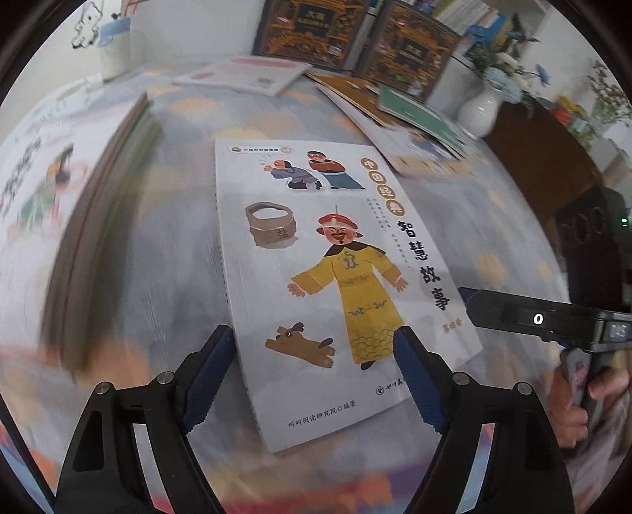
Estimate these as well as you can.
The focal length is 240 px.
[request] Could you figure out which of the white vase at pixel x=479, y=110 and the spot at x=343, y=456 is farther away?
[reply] The white vase at pixel x=479, y=110 lies farther out.
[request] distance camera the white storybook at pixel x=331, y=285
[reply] 14 centimetres or so.
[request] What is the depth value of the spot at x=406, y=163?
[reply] 23 centimetres, roughly.
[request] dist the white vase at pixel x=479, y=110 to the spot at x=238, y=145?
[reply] About 59 centimetres, straight-line.
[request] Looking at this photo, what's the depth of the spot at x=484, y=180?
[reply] Its depth is about 32 centimetres.
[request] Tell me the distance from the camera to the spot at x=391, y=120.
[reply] 28 centimetres.
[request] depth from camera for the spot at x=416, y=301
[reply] It's roughly 16 centimetres from the lens.
